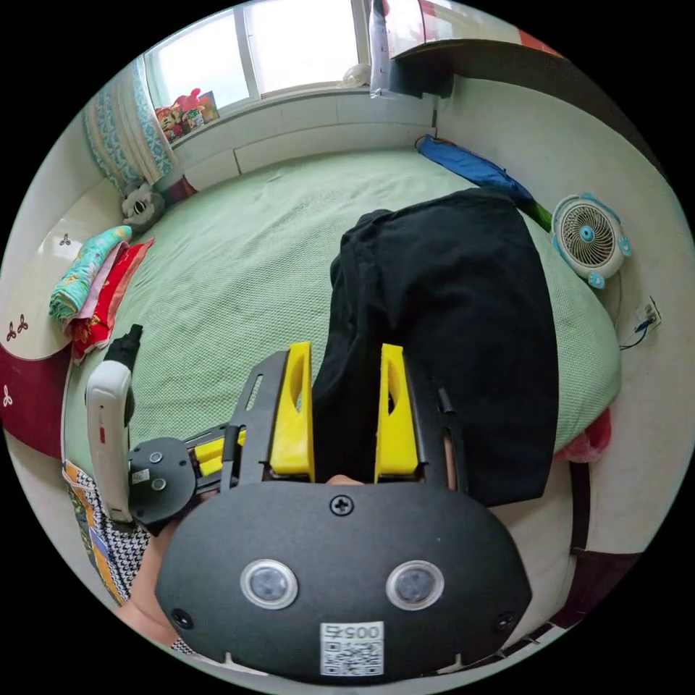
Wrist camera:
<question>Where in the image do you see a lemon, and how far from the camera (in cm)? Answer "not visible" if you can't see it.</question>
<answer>not visible</answer>
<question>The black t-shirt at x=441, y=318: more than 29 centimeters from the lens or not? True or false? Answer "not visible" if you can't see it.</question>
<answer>False.</answer>
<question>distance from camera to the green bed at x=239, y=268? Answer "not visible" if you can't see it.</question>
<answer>46.9 centimeters.</answer>
